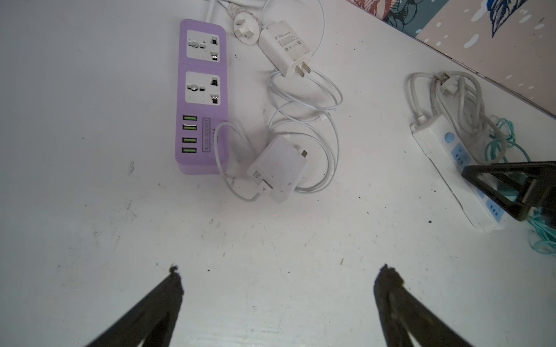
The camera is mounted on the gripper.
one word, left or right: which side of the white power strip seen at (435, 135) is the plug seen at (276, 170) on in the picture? left
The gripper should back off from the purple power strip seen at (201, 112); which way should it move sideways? right
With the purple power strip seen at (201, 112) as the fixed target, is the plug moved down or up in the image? up
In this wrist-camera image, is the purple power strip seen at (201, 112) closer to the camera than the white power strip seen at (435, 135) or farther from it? closer
